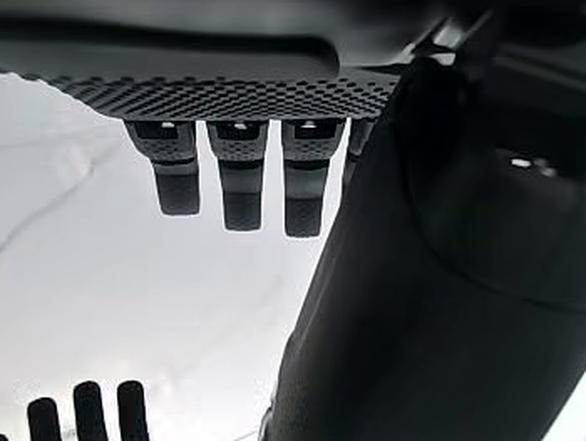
At what distance from the camera does the point at column 484, row 440 appear?
(A) 6.5 centimetres
(B) 11.9 centimetres
Answer:
A
At what distance from the camera does the point at column 335, row 290 appear?
(A) 6.4 centimetres
(B) 13.9 centimetres
Answer:
A
At what distance from the camera does the point at column 4, row 173 appear?
(A) 54.7 centimetres
(B) 92.3 centimetres
(C) 32.4 centimetres
(D) 155.7 centimetres
Answer:
A
